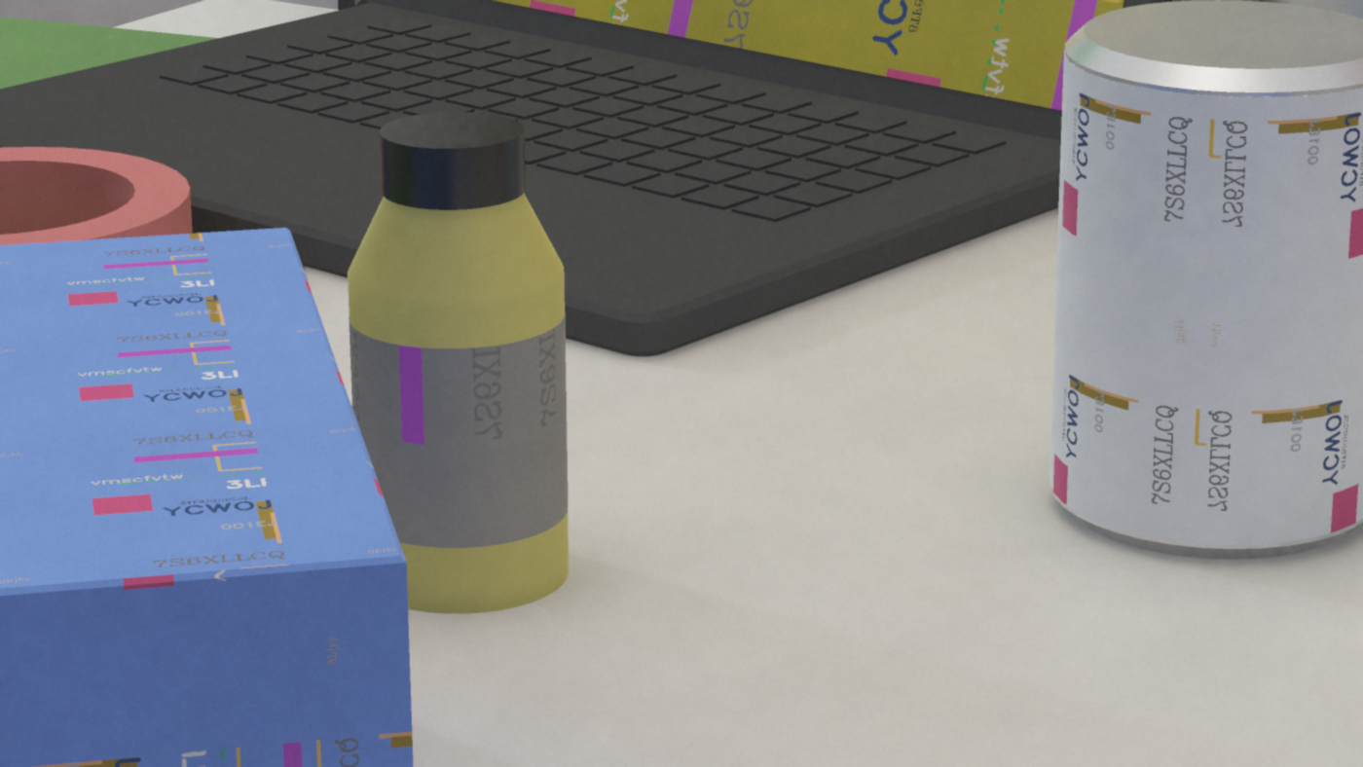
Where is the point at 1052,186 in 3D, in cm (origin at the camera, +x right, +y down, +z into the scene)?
(11.0, -5.8, 98.0)

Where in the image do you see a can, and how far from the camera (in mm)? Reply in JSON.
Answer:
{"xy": [1211, 278], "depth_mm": 702}

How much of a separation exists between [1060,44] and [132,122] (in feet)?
0.953

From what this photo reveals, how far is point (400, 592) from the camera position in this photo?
47.7cm

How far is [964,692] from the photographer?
2.167ft

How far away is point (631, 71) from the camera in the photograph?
1.098 metres

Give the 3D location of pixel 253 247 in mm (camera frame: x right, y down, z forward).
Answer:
(-80, -25, 622)

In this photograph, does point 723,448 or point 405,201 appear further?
point 723,448

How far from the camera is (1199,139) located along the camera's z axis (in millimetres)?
693

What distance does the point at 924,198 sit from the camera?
95.5cm

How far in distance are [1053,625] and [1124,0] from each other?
1.176 ft

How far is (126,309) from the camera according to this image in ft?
1.925

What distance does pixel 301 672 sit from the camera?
478 mm

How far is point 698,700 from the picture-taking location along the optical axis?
0.658 m

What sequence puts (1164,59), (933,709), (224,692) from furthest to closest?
(1164,59)
(933,709)
(224,692)

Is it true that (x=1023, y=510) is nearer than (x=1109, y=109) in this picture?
No

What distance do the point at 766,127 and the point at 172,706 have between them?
1.888 feet

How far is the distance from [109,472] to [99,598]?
4.5cm
